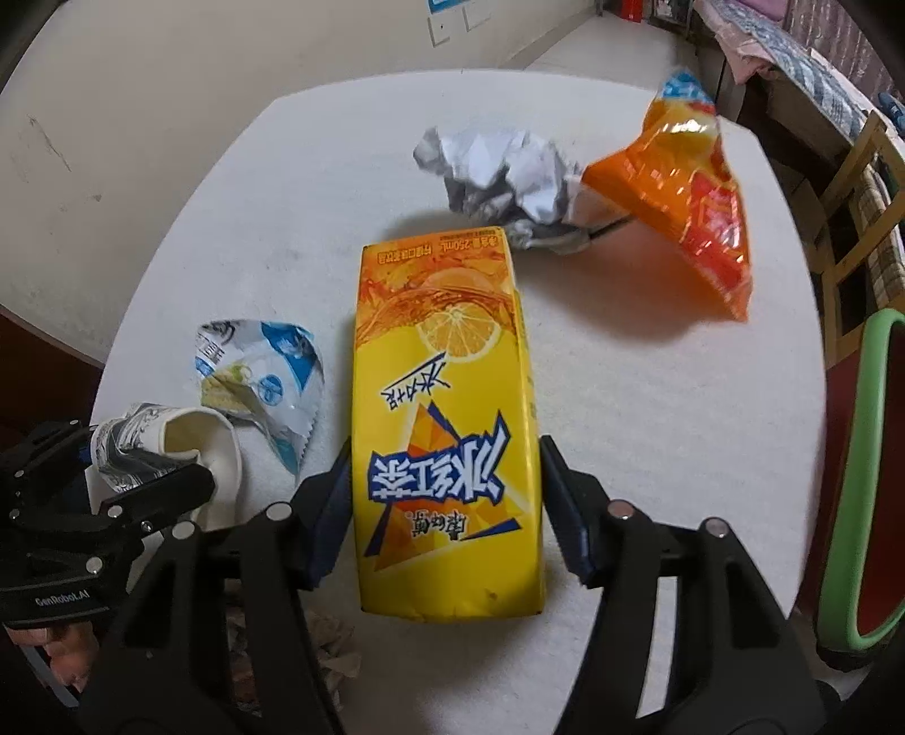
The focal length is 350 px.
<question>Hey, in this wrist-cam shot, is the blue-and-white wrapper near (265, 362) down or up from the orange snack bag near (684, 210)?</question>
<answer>down</answer>
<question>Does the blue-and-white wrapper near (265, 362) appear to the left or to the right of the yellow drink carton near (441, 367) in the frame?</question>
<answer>left</answer>
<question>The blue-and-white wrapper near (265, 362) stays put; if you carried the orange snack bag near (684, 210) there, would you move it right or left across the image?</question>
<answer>left</answer>
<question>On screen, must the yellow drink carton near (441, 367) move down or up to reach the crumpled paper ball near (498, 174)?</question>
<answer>up</answer>
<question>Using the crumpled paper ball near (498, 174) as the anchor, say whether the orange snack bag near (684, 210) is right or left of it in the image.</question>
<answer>right</answer>
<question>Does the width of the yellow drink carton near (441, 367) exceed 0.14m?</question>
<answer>no</answer>
